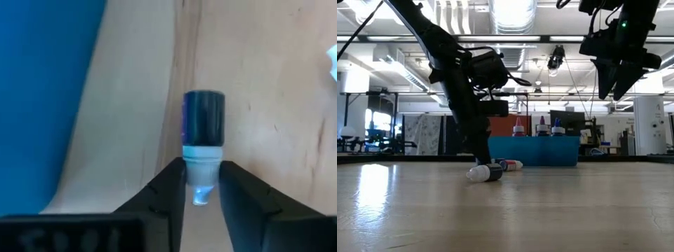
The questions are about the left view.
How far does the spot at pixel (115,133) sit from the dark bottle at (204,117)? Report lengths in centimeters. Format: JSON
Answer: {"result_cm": 4.6}
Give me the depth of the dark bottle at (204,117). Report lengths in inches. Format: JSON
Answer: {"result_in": 3.7}
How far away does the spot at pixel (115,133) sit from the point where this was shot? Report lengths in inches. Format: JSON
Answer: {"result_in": 4.4}
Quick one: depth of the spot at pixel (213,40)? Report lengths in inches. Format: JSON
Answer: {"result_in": 4.3}
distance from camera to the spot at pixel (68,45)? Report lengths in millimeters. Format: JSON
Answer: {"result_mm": 88}
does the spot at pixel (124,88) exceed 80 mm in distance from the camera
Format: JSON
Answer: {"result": true}
